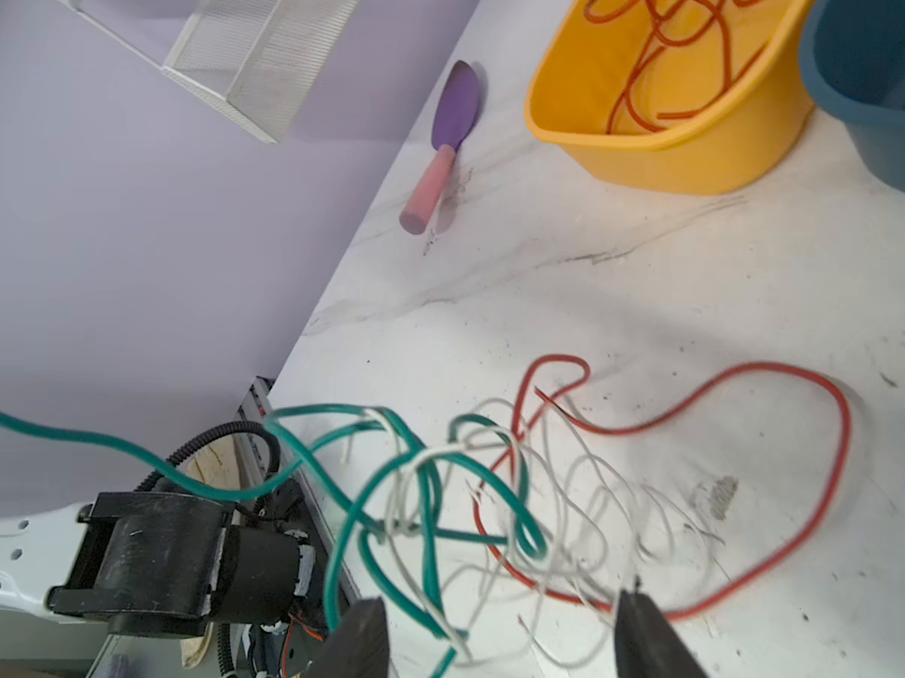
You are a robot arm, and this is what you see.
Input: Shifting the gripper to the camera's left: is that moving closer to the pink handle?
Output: yes
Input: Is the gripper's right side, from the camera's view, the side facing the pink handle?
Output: no
